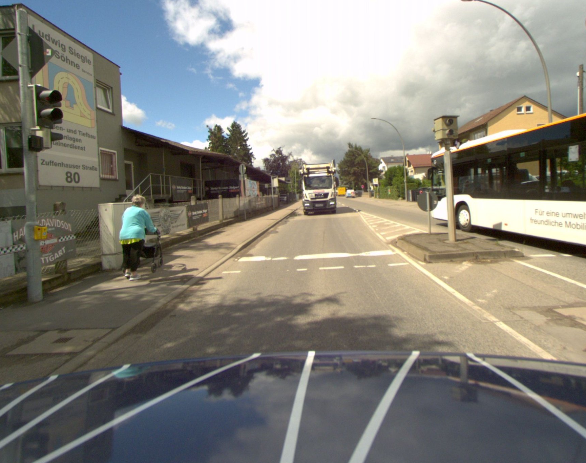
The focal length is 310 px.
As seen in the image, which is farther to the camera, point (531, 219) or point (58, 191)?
point (58, 191)

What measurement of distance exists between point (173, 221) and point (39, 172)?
5.75 metres

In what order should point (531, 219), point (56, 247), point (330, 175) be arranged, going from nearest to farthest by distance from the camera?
1. point (56, 247)
2. point (531, 219)
3. point (330, 175)

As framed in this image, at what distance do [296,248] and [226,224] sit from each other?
256 inches

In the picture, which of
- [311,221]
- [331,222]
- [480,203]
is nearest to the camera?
[480,203]

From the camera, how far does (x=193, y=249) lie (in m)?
9.78

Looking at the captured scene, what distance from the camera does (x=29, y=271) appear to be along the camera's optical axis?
4.77 metres

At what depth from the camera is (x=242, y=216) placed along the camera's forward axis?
70.6 feet

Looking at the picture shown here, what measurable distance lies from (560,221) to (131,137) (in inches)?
719

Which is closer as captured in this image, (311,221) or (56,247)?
(56,247)

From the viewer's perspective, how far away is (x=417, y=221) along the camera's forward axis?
14717mm

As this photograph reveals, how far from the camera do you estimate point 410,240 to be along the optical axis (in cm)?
850

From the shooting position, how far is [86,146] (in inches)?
529

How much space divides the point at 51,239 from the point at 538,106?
48.9m

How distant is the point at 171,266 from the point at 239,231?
6.18 m

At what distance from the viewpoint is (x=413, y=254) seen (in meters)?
6.89

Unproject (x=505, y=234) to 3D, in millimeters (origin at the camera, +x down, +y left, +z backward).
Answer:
(70, -5633, -7847)

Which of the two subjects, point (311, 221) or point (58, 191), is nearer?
point (58, 191)

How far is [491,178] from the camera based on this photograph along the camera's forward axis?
9026 millimetres

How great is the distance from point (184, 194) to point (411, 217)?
13.3m

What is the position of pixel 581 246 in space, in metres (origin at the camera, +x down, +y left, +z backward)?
(0.28, -5.56, -5.64)

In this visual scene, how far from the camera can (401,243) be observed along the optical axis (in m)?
8.25

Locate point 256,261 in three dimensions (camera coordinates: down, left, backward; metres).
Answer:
(0.74, 0.90, -8.09)
